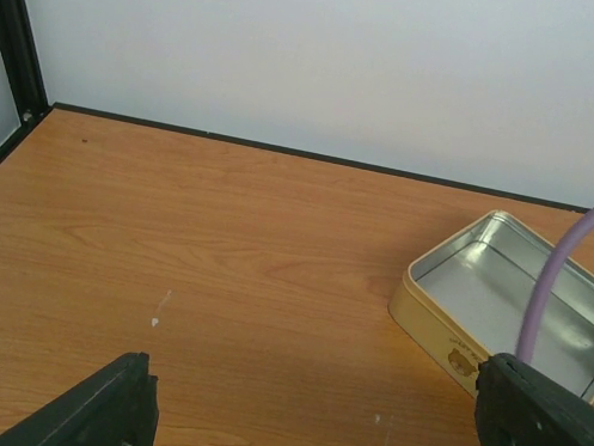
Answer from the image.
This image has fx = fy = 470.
### Could you check which is nearer to the camera, the point at [215, 327] or the point at [337, 178]? Answer in JSON.
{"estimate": "point at [215, 327]"}

### How big is the depth gap between the point at [573, 147] and the point at [8, 171]? Measure in millimeters. Answer in JSON.
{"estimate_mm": 100}

### Say how far the point at [337, 178] is from the point at [120, 165]. Measure in millimeters. Answer in JSON.
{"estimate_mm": 266}

### Now find how far the point at [573, 147] is from the point at [8, 171]. Measure in millimeters. Answer in JSON.
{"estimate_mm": 697}

### Straight-line distance, the point at [354, 281] to the point at [265, 333]? Measure in millimeters. Answer in JSON.
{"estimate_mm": 113}

### What's the camera's distance to the point at [265, 333]? Measure in millimeters. Answer in JSON.
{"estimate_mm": 425}

### what is distance of the point at [120, 165] to the camera
Measure in millimeters. Answer in JSON.
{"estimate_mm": 554}

### Quick one: depth of the point at [354, 281]? Measure in millimeters. Answer in JSON.
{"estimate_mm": 486}

